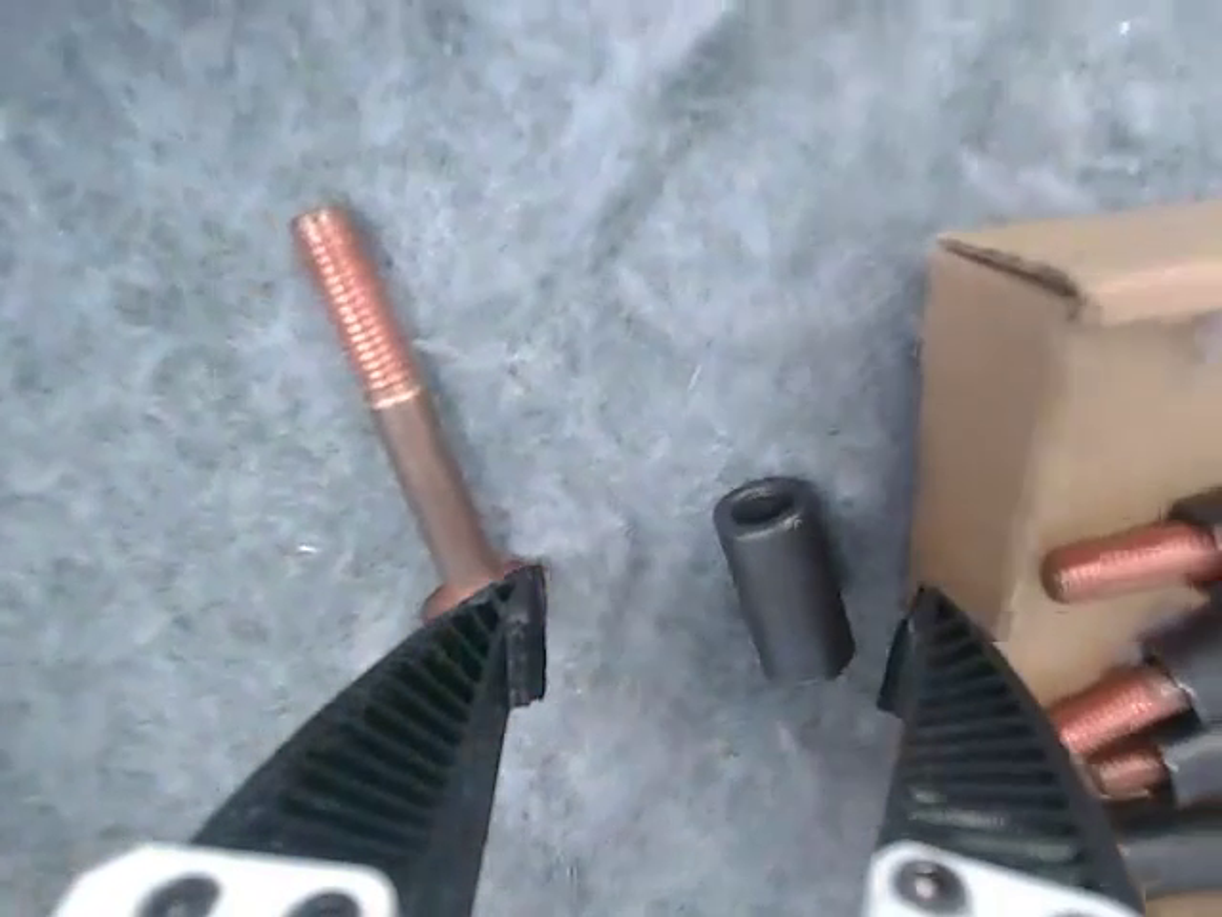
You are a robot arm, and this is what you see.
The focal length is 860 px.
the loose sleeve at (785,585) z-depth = 153 millimetres.
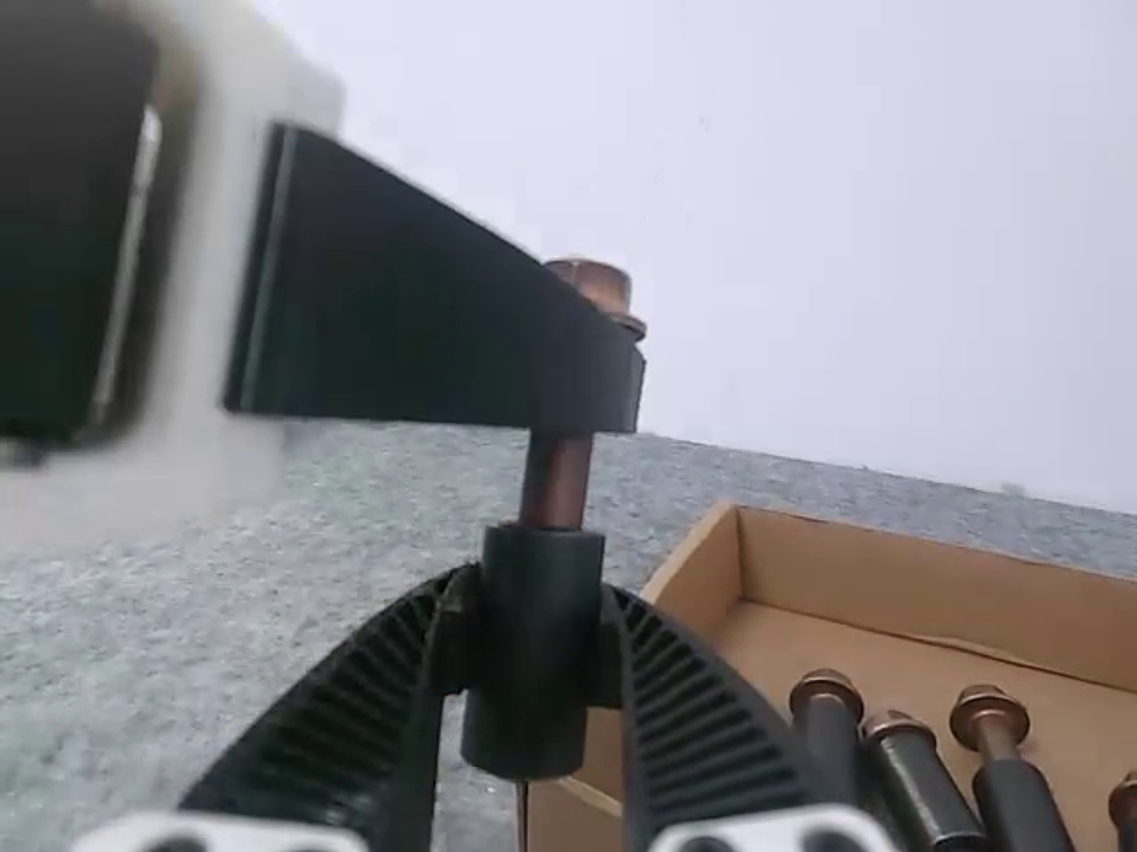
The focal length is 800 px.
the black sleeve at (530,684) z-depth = 114 millimetres.
